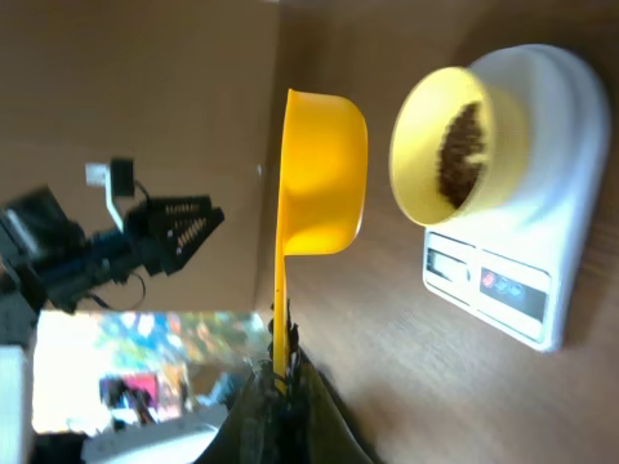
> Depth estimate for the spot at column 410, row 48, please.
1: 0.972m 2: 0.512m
2
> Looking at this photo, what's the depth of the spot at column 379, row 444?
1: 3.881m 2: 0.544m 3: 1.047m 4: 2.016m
2
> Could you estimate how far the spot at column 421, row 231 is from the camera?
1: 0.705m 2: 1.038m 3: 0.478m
3
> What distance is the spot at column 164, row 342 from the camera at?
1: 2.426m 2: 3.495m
1
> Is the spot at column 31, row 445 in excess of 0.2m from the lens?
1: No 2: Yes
2
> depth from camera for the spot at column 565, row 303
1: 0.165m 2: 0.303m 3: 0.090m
2
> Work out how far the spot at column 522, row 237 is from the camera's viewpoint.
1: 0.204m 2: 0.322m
2
